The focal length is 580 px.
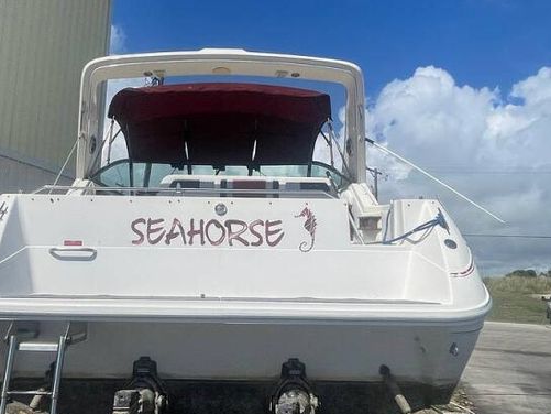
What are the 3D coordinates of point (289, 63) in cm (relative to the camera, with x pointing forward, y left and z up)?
(419, -10, 104)

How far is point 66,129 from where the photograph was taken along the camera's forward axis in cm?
970

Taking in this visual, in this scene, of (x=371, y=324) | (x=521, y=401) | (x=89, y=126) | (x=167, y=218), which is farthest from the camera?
(x=521, y=401)

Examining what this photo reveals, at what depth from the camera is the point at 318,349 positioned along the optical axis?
2746mm

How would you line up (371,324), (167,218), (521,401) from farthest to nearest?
1. (521,401)
2. (167,218)
3. (371,324)

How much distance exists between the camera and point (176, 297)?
2.71m

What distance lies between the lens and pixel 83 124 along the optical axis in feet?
13.7

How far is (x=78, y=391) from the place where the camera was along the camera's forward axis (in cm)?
279

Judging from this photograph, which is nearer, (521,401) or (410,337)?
(410,337)

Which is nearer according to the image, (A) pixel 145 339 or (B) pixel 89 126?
(A) pixel 145 339

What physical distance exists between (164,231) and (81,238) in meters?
0.42

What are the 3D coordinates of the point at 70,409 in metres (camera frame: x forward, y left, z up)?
(2.80, 1.03, -1.01)

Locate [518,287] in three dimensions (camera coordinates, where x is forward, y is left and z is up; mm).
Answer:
(54062, -21899, -7331)

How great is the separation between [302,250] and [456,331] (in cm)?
81

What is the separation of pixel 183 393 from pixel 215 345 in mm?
323

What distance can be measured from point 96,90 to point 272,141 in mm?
1404

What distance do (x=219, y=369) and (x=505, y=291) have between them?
180 feet

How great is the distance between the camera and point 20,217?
2824 millimetres

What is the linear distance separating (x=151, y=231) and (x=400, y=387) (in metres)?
1.45

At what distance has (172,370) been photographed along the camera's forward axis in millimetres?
2775

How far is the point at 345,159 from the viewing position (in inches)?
181

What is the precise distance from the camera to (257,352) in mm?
2745

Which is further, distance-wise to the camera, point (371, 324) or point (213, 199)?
point (213, 199)
